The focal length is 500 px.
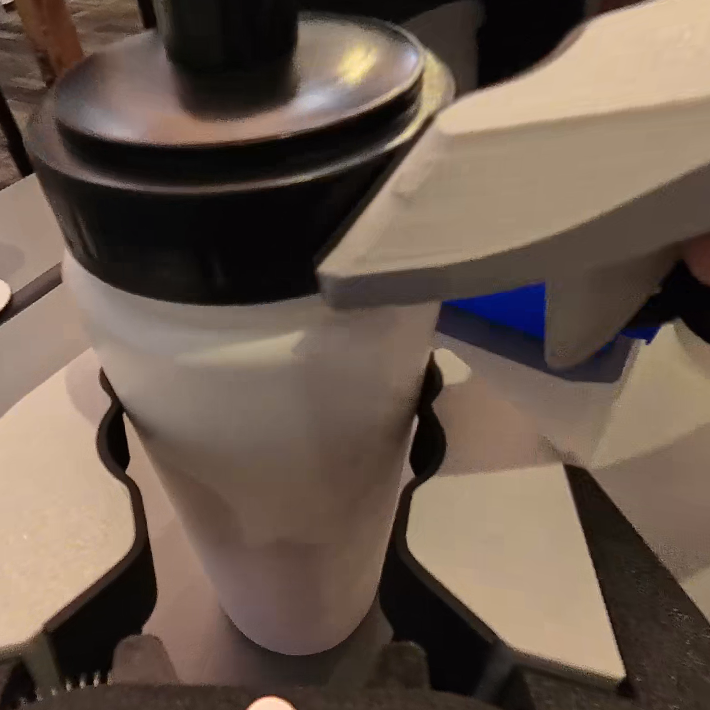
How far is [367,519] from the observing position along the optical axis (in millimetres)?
122

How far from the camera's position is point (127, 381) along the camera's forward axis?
0.083 m

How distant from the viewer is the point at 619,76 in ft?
0.196

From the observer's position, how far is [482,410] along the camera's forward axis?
107 mm

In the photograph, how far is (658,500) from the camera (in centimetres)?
26.6

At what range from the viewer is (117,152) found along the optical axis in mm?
58

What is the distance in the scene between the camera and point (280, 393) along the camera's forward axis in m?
0.078

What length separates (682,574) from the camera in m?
0.241
